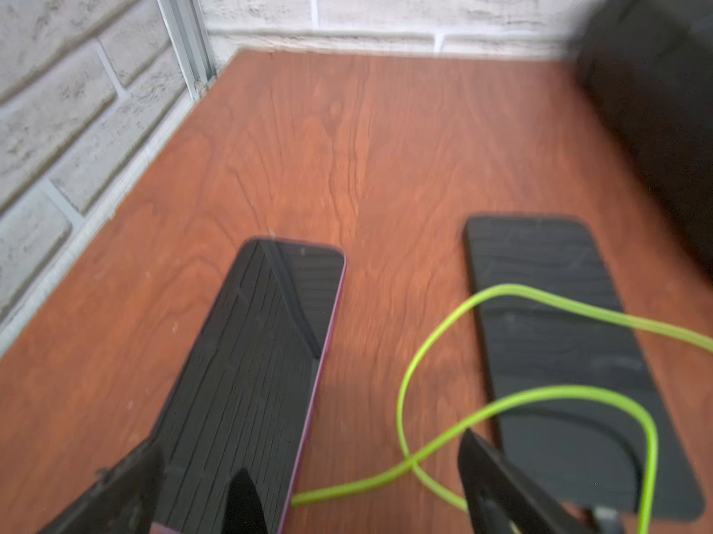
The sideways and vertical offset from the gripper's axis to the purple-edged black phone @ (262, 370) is 1.1 in to the left and 1.0 in down.
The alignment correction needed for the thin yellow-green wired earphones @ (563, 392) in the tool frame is 4.6 in to the right and 0.8 in down.
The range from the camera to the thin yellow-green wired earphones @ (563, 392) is 5.5 in.
